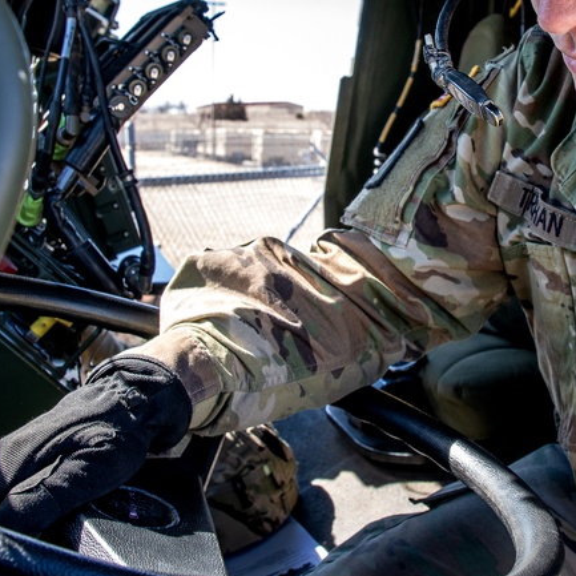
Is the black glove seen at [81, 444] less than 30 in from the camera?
no
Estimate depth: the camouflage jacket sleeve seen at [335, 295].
45.1 in
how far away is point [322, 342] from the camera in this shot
43.9 in
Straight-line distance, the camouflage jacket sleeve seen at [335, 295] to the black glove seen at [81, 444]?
10.8 in
